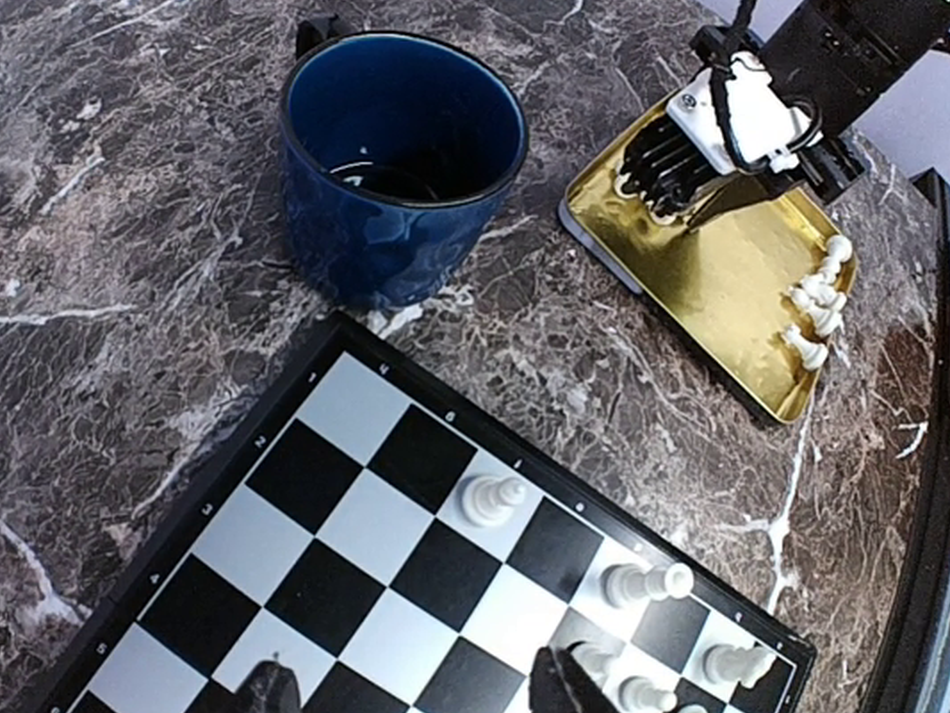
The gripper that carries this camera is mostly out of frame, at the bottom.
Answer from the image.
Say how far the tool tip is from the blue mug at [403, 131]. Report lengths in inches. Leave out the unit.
9.0
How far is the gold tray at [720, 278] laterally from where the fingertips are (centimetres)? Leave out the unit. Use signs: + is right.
17.5
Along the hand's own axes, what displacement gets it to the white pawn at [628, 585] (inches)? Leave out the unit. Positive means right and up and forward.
(3.3, -3.1, 3.9)
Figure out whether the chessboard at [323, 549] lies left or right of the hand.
left
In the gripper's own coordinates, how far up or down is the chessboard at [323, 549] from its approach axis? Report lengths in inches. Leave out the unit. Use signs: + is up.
-2.3
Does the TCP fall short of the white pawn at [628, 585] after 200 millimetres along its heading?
No.
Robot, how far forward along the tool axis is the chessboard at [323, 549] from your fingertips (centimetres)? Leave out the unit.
10.1
